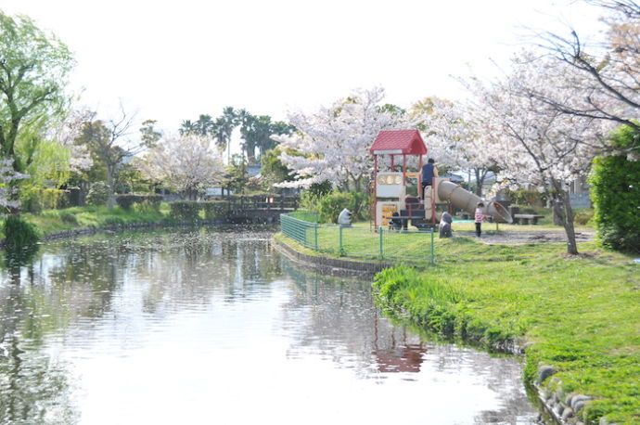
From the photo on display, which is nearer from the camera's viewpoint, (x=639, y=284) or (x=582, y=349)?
(x=582, y=349)

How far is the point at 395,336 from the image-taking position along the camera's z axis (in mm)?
14570

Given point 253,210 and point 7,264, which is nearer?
point 7,264

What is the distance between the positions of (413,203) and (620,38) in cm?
2125

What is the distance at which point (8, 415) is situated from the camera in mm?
9719

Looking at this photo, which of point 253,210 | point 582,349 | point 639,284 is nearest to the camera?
point 582,349

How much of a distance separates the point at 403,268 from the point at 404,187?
1103cm

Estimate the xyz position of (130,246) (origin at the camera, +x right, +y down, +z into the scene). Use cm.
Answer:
(-958, 171, 3741)

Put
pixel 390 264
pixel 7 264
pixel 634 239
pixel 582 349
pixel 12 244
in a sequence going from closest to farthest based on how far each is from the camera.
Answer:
pixel 582 349
pixel 634 239
pixel 390 264
pixel 7 264
pixel 12 244

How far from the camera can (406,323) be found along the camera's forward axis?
51.9ft

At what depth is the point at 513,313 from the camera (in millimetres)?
14227

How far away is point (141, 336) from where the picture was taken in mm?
14852

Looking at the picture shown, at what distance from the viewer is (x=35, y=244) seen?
1458 inches

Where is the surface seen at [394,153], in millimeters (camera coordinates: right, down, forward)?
(3209, -2531, 31828)

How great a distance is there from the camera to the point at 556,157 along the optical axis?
813 inches

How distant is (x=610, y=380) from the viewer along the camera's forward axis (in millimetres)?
9430

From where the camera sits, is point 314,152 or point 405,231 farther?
point 314,152

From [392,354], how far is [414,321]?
3028 millimetres

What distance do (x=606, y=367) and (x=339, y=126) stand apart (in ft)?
127

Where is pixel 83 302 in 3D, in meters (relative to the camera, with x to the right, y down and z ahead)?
(-6.14, 2.35, 19.27)

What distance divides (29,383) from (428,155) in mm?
41223

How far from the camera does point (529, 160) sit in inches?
893

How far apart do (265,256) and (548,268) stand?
1527cm
